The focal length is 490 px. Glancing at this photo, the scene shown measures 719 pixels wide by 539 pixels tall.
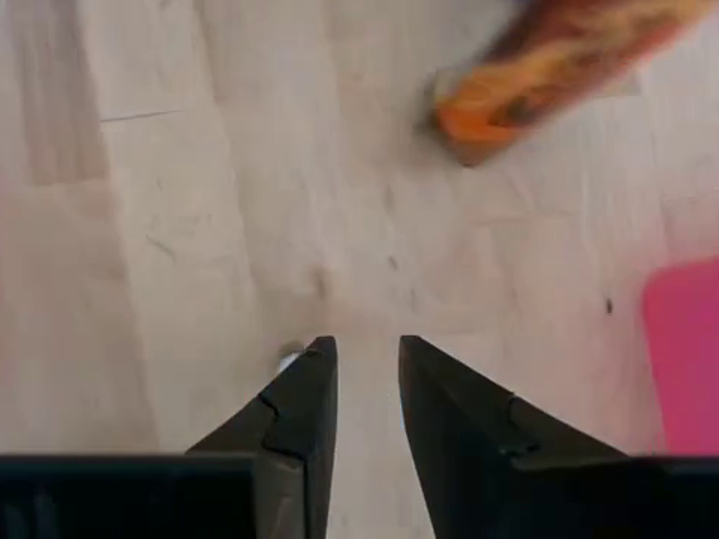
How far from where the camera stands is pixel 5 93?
168 millimetres

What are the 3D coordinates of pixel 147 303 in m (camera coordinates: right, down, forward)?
(-0.081, 0.013, 0.180)

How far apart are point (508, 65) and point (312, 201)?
0.087m

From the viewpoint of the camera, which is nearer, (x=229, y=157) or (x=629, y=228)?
(x=229, y=157)

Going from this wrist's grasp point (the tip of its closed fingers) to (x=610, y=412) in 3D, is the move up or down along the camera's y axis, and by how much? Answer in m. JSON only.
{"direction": "down", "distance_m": 0.046}

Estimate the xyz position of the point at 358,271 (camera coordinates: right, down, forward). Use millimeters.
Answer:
(-1, 1, 201)

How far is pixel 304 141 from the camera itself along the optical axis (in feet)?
0.643

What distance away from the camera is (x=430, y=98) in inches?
8.28

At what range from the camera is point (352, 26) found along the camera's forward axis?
0.202 m

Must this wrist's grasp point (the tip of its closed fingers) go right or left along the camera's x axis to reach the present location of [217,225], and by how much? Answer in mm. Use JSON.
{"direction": "left", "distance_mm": 57}

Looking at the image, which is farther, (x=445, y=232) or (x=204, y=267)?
(x=445, y=232)

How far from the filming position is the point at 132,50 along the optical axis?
7.06 inches

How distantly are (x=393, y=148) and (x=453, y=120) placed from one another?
35 millimetres

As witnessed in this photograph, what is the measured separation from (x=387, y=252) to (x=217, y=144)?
3.19 inches

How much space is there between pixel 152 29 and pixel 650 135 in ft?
0.740

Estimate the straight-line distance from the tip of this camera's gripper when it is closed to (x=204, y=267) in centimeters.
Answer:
10.0

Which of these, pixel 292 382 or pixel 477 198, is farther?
pixel 477 198

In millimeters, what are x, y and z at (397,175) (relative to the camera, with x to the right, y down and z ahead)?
(16, -39, 206)

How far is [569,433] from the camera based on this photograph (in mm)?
65

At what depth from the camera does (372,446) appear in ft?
0.661

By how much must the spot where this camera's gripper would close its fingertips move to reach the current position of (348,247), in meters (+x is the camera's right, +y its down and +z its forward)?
(-0.006, -0.028, 0.091)

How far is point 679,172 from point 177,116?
0.754 feet

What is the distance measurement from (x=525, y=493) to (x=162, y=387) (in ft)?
0.520

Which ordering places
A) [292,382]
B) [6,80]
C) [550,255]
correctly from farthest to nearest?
[550,255], [6,80], [292,382]

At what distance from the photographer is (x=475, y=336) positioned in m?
0.214

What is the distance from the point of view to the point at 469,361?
0.213m

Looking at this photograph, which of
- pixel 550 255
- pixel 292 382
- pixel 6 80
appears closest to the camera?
pixel 292 382
